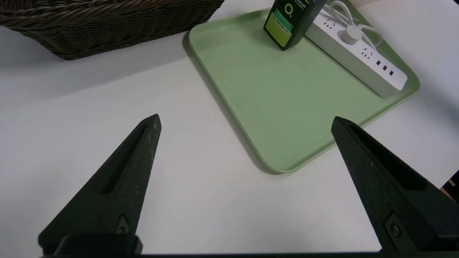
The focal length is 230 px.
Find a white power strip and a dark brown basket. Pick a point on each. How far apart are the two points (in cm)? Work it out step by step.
White power strip: pixel (380, 74), depth: about 38.7 cm
Dark brown basket: pixel (81, 28), depth: about 25.5 cm
Gap in the image plane: about 42.0 cm
Depth gap = 38.7 - 25.5 = 13.2 cm
Distance = sqrt(gap in the image plane^2 + depth gap^2) = sqrt(42.0^2 + 13.2^2) = 44.0 cm
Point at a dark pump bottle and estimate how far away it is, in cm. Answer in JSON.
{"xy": [294, 13], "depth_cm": 34.3}
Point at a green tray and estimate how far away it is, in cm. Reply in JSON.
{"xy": [287, 89], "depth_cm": 36.9}
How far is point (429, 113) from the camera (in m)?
0.421
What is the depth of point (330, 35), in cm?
39.8
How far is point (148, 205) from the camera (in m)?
0.257
